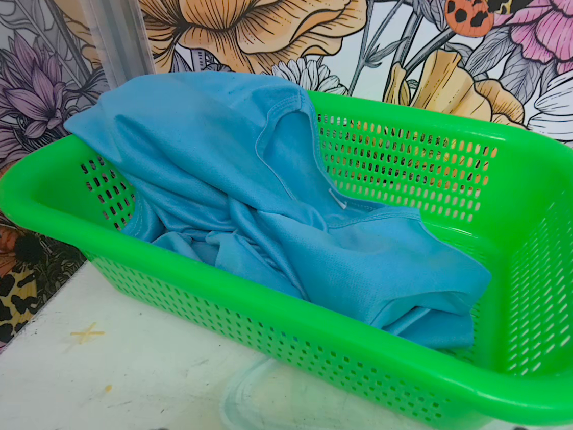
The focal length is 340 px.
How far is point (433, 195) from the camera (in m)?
0.34
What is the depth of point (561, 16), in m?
0.34
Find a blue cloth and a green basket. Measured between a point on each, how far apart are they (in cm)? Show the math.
Blue cloth: pixel (208, 138), depth ≈ 26.6 cm
Green basket: pixel (504, 191), depth ≈ 31.2 cm
Offset in the image plane ≈ 25.3 cm
Depth offset = 31.2 - 26.6 = 4.6 cm
Straight-line distance = sqrt(offset in the image plane^2 + depth offset^2) = sqrt(25.3^2 + 4.6^2) = 25.7 cm
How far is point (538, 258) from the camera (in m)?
0.25
